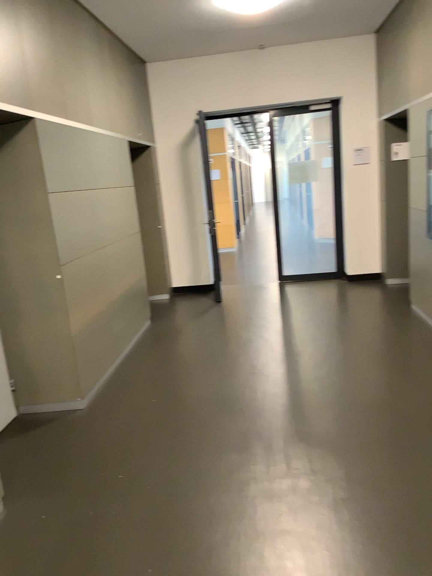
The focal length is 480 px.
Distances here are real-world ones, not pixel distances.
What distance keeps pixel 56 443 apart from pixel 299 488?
1.60 metres

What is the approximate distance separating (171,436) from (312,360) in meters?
1.52

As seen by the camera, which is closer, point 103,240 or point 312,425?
point 312,425

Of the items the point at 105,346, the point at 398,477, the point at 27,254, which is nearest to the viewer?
the point at 398,477

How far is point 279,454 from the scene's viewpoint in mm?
2736

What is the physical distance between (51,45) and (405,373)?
3575 millimetres

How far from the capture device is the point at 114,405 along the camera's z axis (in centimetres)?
357

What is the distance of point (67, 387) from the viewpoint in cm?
358

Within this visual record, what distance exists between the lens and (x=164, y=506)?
2395 millimetres

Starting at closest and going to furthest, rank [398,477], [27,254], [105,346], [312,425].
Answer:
[398,477] → [312,425] → [27,254] → [105,346]

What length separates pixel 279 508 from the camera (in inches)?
90.5

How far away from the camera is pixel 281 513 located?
89.3 inches

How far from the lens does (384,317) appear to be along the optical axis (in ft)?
16.4

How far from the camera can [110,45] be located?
499 cm

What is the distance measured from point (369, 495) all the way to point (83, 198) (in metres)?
3.01

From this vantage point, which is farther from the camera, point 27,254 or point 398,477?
point 27,254

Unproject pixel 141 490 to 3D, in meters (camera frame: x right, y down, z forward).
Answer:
(-0.39, 1.10, 2.53)

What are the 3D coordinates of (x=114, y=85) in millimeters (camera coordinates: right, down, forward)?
(-1039, -2033, 4969)

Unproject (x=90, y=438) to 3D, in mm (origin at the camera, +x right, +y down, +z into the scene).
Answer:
(-811, 1019, 3111)

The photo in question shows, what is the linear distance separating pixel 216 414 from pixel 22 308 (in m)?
1.57

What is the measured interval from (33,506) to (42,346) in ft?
4.12

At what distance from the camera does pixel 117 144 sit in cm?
486
